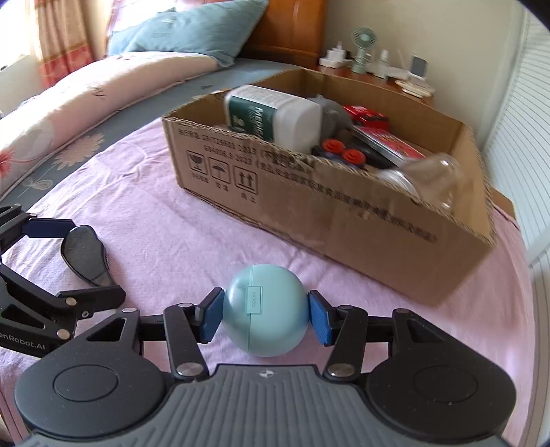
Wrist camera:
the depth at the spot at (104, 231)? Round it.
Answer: 0.20 metres.
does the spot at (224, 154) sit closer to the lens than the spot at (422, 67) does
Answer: Yes.
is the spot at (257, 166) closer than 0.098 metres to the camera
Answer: No.
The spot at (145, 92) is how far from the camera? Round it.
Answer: 0.63 metres.
